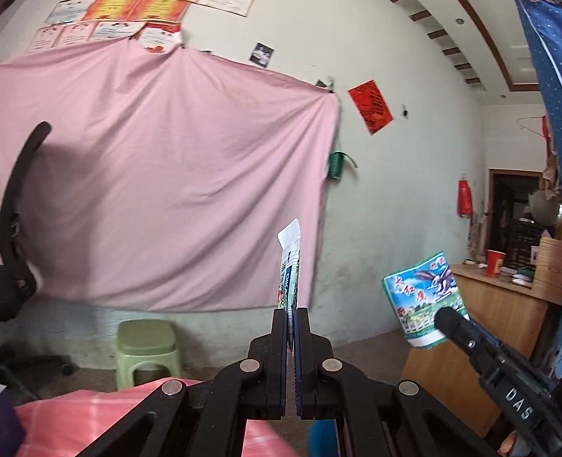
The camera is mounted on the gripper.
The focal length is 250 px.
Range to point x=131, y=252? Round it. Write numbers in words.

eighty-one centimetres

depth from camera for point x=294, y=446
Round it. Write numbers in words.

sixty-two centimetres

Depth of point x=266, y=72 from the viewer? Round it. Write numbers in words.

one hundred one centimetres

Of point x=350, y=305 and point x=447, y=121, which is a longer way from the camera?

point x=447, y=121

